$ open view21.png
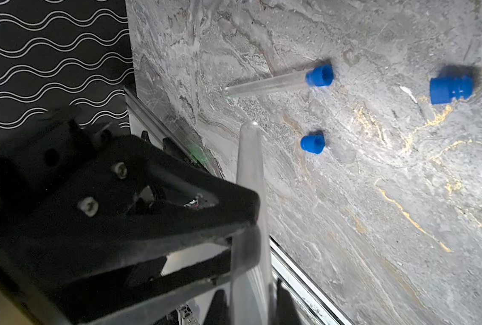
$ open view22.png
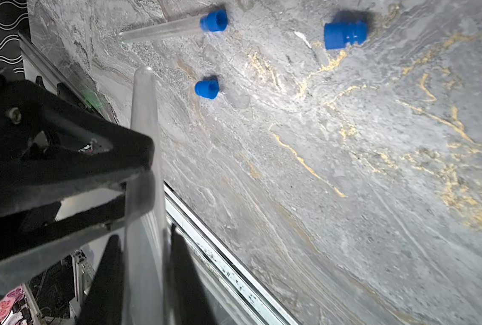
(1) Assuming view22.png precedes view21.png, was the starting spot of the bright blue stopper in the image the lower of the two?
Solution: No.
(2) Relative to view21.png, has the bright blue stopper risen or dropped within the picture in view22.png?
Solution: Risen.
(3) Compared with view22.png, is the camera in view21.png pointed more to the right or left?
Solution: Left.
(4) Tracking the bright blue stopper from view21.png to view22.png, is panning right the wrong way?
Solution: Yes.
